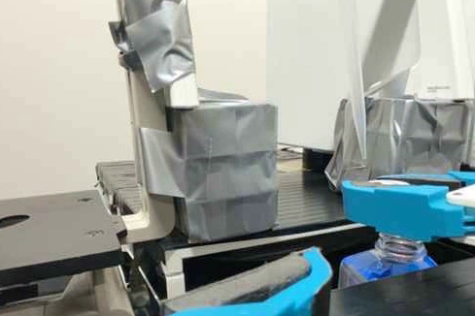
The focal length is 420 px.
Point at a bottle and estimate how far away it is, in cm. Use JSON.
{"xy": [394, 256], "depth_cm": 34.4}
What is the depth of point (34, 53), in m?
0.954
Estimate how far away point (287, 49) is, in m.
0.667
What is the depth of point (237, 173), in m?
0.358
